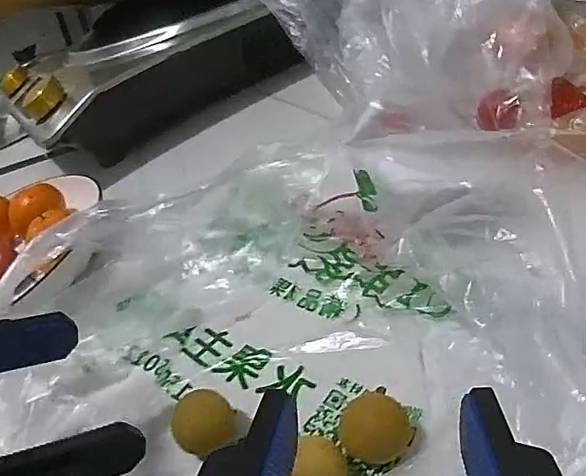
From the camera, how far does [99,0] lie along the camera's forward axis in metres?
0.530

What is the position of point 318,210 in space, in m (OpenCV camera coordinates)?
(0.013, -0.014, 0.270)

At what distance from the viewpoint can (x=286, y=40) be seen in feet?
1.713

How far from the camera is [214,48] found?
0.461m

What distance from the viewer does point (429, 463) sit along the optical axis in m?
0.169

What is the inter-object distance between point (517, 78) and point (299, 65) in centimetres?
30.5

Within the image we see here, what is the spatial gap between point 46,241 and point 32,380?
0.071 metres

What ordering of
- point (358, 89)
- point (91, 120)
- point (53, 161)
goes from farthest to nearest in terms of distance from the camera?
point (53, 161) > point (91, 120) > point (358, 89)

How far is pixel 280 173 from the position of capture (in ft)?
0.944

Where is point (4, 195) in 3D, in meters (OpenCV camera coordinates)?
(-0.307, -0.047, 0.506)

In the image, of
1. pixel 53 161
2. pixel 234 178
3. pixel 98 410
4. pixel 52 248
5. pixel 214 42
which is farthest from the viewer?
pixel 53 161

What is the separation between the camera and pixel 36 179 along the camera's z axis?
51.0 cm

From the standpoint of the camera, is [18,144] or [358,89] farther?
[18,144]

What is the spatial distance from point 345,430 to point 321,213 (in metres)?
0.124

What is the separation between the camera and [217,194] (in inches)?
11.83

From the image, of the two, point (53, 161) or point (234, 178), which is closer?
point (234, 178)

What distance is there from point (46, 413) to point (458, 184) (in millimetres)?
217

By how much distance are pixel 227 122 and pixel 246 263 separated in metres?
0.219

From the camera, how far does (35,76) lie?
57.2 centimetres

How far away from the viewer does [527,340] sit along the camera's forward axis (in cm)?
17.2

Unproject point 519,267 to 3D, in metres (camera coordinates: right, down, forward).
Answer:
(0.072, 0.009, 0.160)

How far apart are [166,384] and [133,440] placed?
0.300ft

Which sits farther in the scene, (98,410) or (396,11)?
(396,11)
